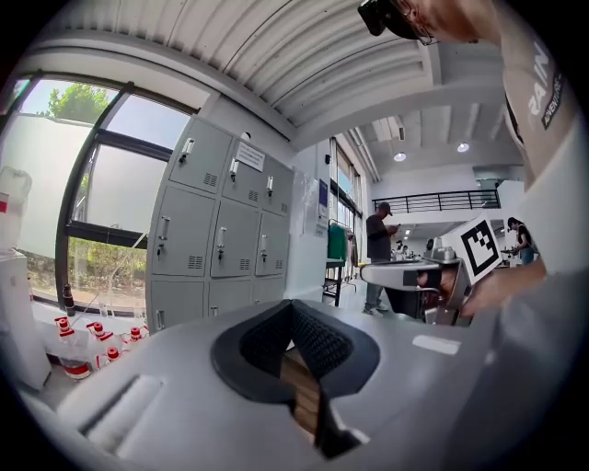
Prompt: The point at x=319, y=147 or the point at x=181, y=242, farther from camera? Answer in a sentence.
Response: The point at x=319, y=147 is the farther one.

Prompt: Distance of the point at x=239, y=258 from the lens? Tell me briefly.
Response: 31.5in from the camera.

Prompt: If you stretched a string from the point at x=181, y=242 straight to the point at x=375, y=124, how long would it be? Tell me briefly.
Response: 262.1in or so.

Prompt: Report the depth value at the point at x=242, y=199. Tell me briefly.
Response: 32.5in from the camera.

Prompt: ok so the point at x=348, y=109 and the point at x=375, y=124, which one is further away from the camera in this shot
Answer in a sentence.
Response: It's the point at x=375, y=124.

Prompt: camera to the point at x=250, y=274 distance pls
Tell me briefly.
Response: Somewhere near 33.6in.

